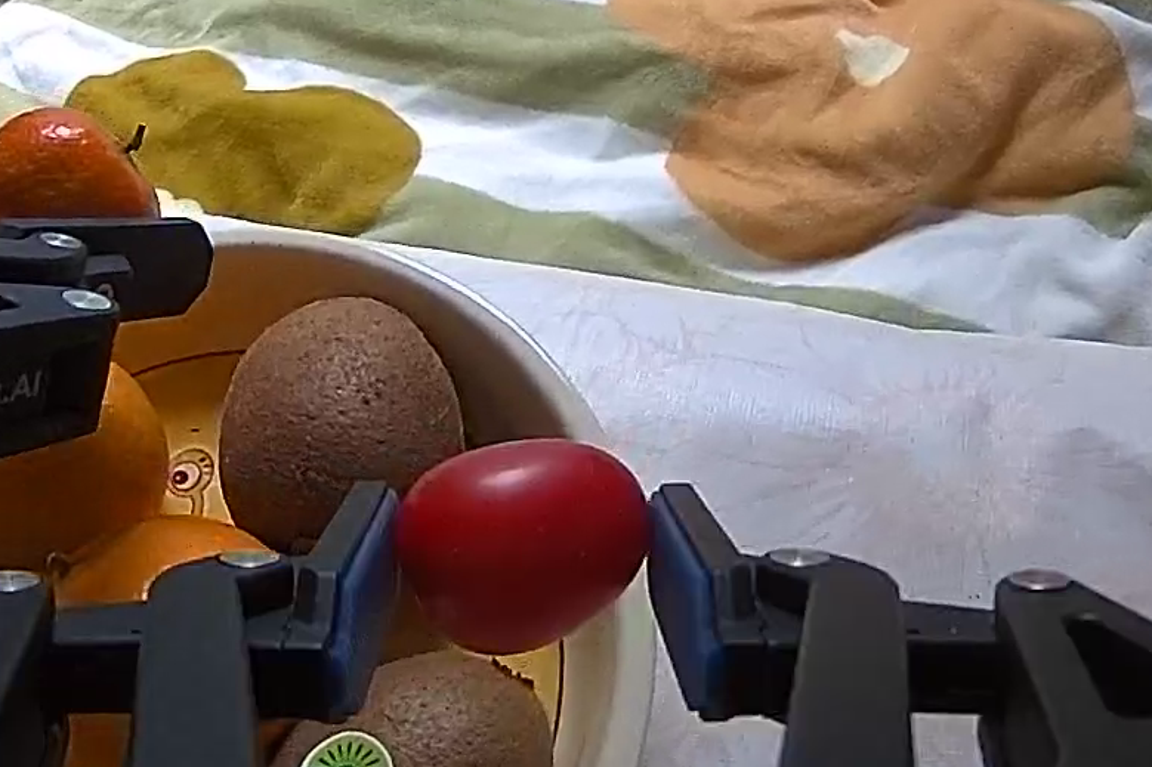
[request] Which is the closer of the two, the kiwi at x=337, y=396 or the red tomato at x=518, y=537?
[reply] red tomato
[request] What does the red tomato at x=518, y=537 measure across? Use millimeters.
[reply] 32
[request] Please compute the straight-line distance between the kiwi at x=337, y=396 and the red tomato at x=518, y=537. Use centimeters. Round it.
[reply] 9
